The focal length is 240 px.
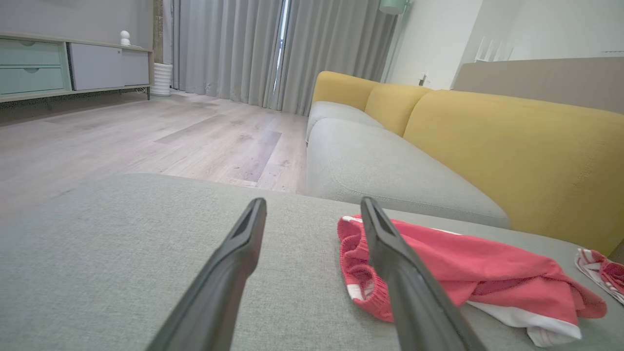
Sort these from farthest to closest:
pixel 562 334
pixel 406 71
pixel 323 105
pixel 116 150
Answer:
1. pixel 406 71
2. pixel 323 105
3. pixel 116 150
4. pixel 562 334

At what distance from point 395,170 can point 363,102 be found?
7.147ft

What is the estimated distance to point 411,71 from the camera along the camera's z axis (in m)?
2.437

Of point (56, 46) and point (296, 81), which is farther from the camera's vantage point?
point (296, 81)

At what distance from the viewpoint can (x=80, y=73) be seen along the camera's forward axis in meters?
1.612

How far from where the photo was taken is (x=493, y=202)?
0.732 meters

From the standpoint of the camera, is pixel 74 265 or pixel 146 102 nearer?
pixel 74 265

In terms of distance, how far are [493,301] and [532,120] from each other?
785mm

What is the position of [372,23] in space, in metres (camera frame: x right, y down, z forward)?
(0.805, -2.197, 3.157)

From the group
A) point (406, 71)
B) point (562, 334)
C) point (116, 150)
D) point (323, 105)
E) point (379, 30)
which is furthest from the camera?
point (379, 30)

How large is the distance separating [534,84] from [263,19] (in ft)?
10.403

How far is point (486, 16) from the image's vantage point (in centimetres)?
152.8

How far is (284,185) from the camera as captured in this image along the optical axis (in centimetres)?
131.8

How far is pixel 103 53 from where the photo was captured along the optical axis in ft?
5.799

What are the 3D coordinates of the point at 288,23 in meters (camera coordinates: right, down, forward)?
(-0.322, -2.191, 3.143)

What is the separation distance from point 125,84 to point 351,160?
239.9cm

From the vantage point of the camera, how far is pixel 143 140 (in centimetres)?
147.6

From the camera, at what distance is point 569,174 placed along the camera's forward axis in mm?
599

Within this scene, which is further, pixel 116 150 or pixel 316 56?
pixel 316 56

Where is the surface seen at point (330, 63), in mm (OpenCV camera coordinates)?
(252, -1735, 3339)

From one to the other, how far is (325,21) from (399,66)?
1219mm

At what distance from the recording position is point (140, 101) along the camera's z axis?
93.28 inches

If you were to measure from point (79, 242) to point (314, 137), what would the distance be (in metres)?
1.138
